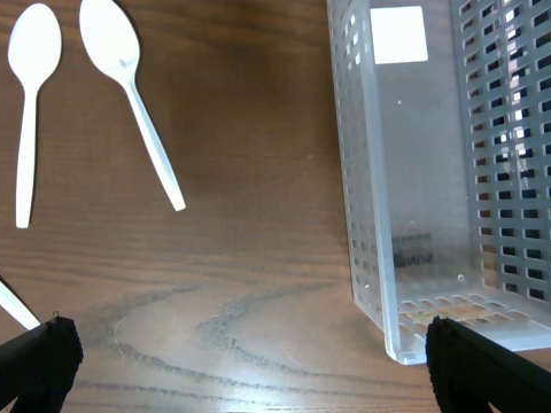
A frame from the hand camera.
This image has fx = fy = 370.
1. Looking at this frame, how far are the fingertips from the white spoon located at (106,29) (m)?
0.27
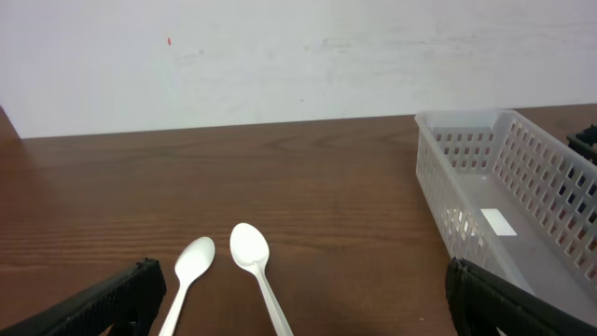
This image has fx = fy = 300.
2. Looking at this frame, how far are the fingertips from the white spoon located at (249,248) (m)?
0.24
